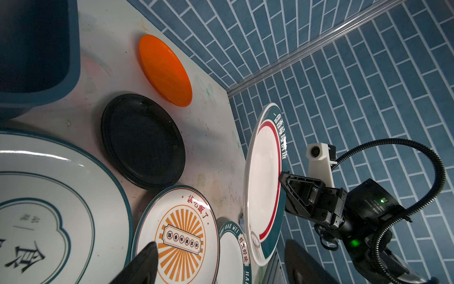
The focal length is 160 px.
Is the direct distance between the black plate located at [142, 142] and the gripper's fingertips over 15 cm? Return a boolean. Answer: True
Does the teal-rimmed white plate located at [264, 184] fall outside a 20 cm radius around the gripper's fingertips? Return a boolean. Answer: False
